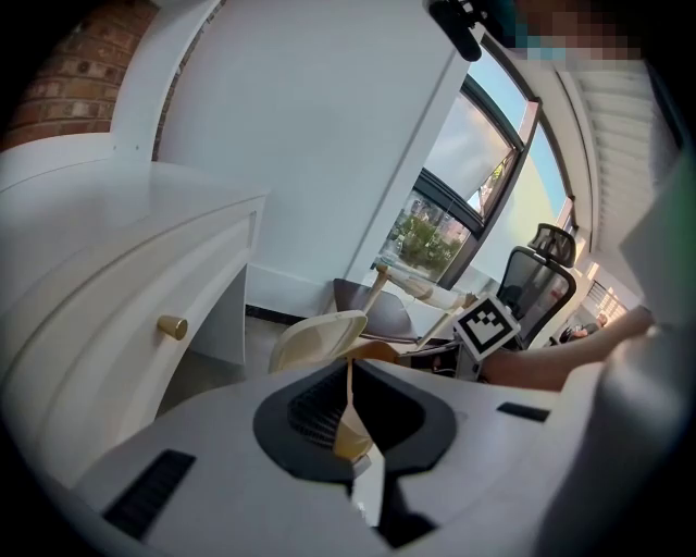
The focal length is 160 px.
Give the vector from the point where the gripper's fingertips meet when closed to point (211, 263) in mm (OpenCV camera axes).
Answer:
(-189, -72, 71)

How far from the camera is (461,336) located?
177 mm

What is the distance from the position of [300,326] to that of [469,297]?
1.743m

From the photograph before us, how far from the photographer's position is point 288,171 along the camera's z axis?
561 millimetres

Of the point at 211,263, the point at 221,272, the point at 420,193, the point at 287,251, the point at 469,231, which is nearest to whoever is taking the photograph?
the point at 211,263

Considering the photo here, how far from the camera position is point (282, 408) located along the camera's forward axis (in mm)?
48

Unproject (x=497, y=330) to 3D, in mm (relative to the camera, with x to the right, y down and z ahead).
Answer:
(180, 63, 151)

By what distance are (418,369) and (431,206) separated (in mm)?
1187

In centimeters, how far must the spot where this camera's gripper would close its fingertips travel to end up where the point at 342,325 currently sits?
20.3

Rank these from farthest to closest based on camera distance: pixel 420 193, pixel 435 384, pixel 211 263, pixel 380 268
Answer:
pixel 420 193 → pixel 380 268 → pixel 211 263 → pixel 435 384

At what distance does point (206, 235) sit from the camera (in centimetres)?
14.9

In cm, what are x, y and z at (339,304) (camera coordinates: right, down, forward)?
(-3.3, 10.9, 66.7)

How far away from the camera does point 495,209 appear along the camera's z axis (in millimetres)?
1061

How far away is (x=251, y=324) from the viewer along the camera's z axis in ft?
2.768

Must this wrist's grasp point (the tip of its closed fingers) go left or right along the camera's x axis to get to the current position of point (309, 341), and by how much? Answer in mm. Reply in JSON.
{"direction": "left", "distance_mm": 81}

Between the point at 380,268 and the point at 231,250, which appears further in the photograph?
the point at 380,268

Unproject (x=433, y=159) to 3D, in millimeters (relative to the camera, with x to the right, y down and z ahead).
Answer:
(618, -855, 954)

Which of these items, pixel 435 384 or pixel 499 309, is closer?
pixel 435 384

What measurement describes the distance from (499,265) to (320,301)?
202.9cm

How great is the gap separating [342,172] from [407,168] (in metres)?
0.281

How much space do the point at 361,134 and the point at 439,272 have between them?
1327mm

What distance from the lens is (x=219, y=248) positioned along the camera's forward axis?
0.628 feet

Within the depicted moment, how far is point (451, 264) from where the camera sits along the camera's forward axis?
1.382 m

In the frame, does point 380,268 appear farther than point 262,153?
No

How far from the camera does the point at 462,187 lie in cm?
109.6

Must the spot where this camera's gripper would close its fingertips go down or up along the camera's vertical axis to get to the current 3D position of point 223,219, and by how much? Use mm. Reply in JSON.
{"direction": "up", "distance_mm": 130}

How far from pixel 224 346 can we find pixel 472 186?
1975 millimetres
